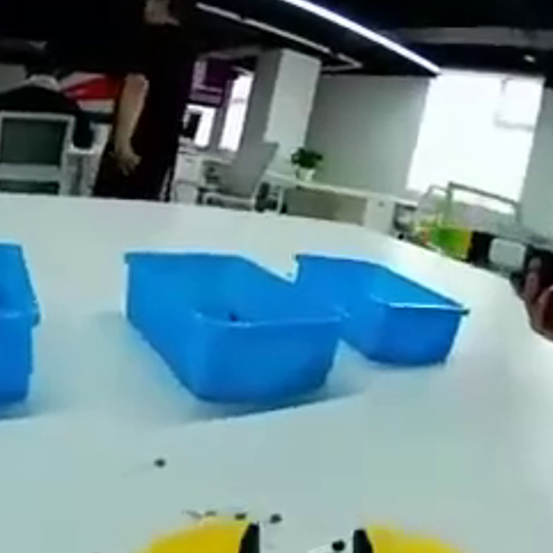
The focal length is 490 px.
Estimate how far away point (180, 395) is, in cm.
29.9
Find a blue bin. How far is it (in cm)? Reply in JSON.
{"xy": [235, 349], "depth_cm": 29.4}
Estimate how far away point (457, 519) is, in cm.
23.0
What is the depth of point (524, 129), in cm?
435.5
